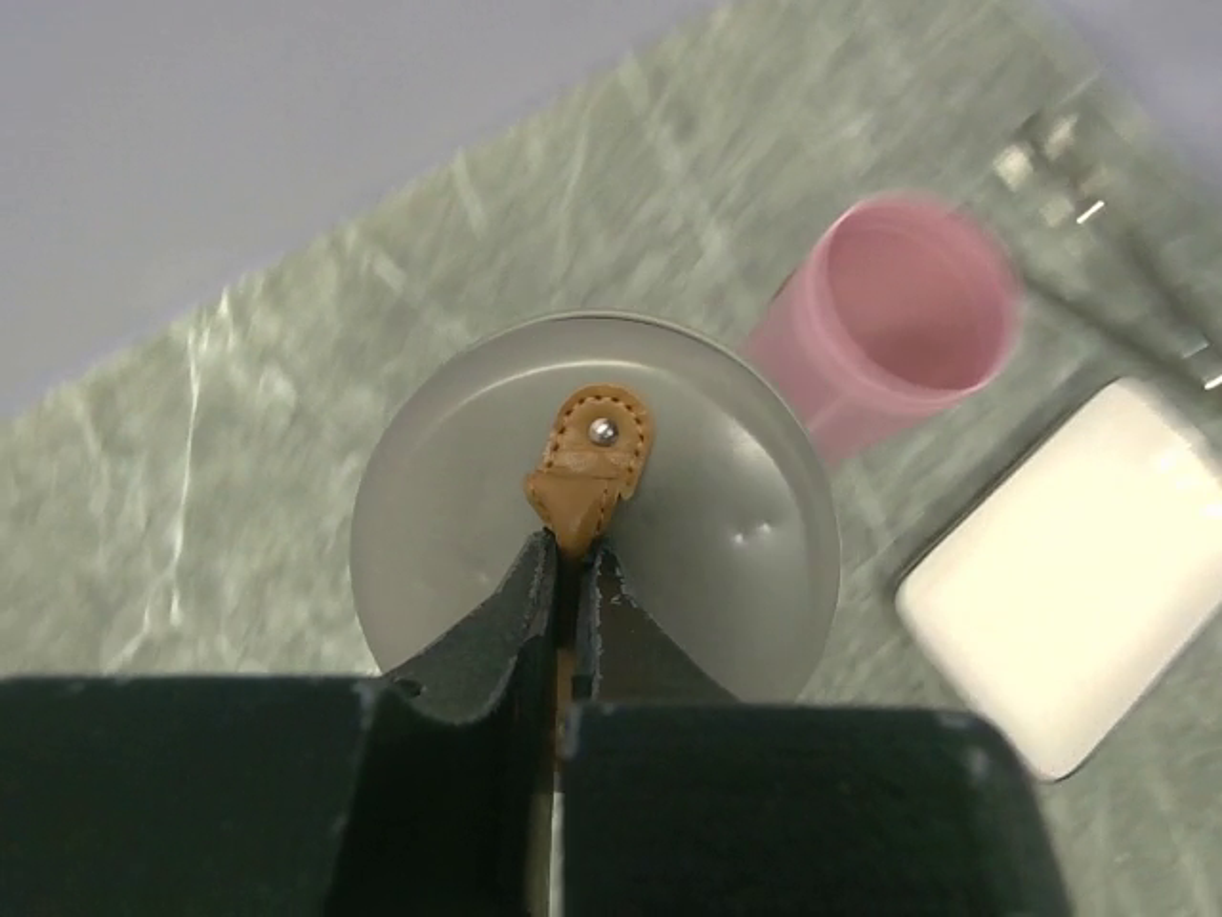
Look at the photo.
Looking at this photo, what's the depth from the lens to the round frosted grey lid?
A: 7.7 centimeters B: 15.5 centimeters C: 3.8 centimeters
B: 15.5 centimeters
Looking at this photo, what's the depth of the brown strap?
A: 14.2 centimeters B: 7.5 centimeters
A: 14.2 centimeters
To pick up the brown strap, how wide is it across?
1.8 centimeters
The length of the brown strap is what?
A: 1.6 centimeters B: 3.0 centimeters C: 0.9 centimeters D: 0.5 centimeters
B: 3.0 centimeters
